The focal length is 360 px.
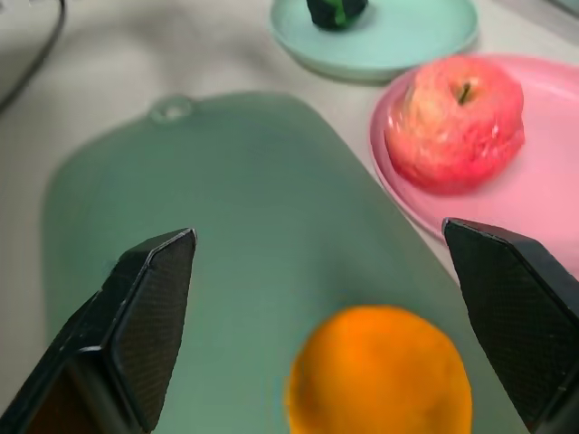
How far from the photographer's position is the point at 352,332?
6.32 inches

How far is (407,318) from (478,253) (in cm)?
8.6

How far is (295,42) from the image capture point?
363 millimetres

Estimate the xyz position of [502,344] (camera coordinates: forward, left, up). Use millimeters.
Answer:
(76, -47, -28)

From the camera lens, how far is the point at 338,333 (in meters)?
0.163

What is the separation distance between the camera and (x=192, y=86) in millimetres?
324

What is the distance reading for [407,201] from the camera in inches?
8.99

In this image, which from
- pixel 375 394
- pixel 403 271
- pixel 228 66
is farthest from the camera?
pixel 228 66

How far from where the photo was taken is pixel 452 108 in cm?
22.1

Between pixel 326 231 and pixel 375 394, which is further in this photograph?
pixel 326 231

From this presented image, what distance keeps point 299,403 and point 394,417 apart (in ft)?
0.135

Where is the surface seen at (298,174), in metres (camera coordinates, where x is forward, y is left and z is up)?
(0.253, -0.010, 0.030)

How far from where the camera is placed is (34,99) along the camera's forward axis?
0.322 m

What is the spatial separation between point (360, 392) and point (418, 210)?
0.120m

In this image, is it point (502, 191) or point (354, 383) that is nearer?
point (354, 383)

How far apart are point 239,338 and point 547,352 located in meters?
0.146

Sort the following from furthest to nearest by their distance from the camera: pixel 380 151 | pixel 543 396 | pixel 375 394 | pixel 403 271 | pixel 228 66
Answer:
1. pixel 228 66
2. pixel 380 151
3. pixel 403 271
4. pixel 375 394
5. pixel 543 396

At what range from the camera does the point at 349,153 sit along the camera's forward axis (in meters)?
0.262

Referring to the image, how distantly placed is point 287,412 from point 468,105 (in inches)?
8.02

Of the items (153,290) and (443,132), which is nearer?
(153,290)

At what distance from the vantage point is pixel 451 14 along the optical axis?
0.367 meters

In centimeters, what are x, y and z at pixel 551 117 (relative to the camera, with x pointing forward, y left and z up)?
(27.2, -20.6, 7.7)

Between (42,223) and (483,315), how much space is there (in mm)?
263
